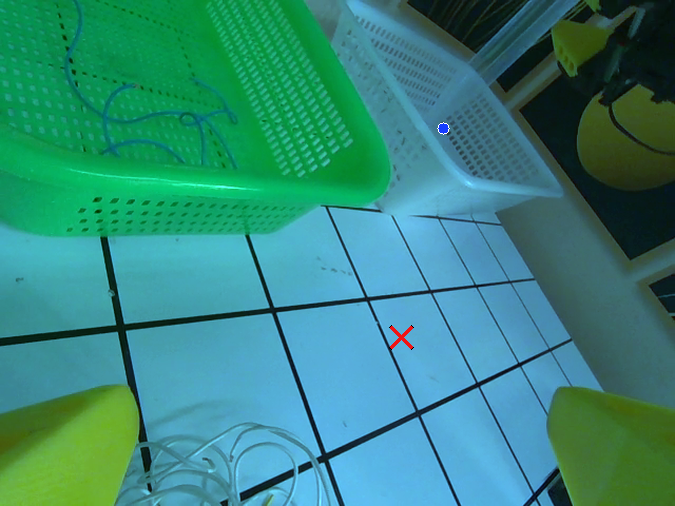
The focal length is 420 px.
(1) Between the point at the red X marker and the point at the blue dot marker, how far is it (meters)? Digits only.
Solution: 0.463
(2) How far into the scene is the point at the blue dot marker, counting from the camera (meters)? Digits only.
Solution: 0.702
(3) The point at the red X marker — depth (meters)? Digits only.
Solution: 0.361
